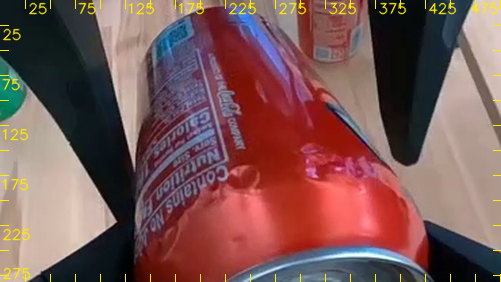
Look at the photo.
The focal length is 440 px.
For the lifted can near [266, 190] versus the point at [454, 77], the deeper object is the point at [454, 77].
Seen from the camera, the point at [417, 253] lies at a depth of 7.8 centimeters.
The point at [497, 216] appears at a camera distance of 36.0 centimeters.
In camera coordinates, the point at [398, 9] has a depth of 13.1 centimeters.
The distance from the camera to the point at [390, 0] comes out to 13.4 centimeters.
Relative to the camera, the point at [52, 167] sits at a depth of 43.5 centimeters.
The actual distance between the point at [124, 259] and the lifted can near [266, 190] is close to 3.3 centimeters.
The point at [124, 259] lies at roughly 8.5 centimeters from the camera.
